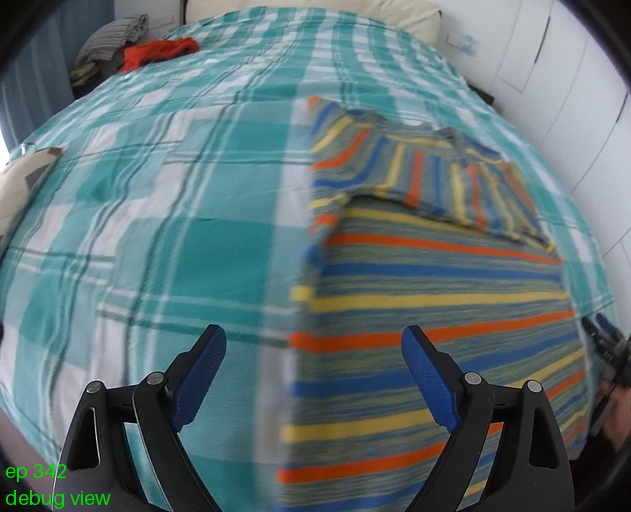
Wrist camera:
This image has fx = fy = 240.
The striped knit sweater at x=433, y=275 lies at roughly 17 centimeters from the camera.
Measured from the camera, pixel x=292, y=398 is 12 centimeters away.
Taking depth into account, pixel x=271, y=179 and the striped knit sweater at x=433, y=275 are 16 centimeters apart.
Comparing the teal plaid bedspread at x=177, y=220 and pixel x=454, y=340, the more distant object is the teal plaid bedspread at x=177, y=220.
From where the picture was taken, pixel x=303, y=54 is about 62 centimeters away.
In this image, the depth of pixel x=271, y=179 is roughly 21 centimeters.
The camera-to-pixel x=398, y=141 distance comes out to 28 centimeters.
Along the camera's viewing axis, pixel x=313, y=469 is 10 centimeters out.
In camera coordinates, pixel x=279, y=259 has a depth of 17 centimeters.
